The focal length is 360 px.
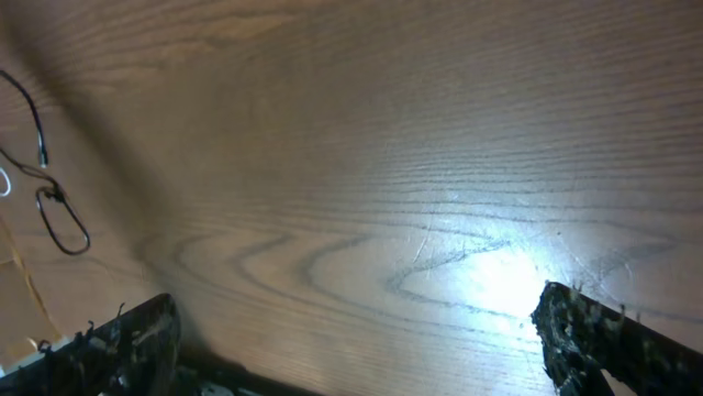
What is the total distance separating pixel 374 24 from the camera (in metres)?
0.24

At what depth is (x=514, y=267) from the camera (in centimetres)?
24.9

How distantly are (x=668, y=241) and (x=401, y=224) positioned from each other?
16.2 cm

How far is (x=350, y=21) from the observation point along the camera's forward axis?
0.25 m

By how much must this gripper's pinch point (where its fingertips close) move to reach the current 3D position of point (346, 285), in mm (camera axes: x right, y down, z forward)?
(-1, 48, 237)

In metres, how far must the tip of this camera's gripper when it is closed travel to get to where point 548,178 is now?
0.18

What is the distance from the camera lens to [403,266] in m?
0.29

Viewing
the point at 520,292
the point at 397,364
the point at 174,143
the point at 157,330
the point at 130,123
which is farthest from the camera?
the point at 130,123

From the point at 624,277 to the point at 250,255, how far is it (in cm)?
32.3

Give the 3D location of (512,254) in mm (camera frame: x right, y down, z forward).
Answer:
(114, 40, 246)

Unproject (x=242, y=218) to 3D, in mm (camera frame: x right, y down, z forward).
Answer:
(-111, 23, 373)

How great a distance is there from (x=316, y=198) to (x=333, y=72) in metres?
0.11

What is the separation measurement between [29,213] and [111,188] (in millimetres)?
333

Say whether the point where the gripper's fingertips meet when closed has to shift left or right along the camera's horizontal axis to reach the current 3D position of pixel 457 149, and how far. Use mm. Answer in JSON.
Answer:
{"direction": "right", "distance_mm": 74}

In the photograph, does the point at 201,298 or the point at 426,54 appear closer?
the point at 426,54

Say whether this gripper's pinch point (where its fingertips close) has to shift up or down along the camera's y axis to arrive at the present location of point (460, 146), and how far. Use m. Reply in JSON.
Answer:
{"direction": "up", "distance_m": 0.068}

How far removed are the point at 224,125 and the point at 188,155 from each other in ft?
0.23

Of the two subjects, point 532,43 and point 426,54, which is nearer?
point 532,43

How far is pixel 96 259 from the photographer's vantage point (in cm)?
58.6

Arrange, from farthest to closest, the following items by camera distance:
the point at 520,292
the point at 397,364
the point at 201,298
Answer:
1. the point at 201,298
2. the point at 397,364
3. the point at 520,292

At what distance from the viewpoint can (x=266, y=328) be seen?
0.42m

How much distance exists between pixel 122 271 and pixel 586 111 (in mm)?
624

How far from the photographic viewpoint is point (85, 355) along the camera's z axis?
63mm

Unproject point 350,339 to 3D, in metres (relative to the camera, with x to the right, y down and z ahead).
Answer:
(0.003, 0.141, 0.352)

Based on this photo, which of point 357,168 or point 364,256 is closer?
point 357,168

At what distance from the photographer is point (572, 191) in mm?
216

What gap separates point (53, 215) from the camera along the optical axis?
0.61m
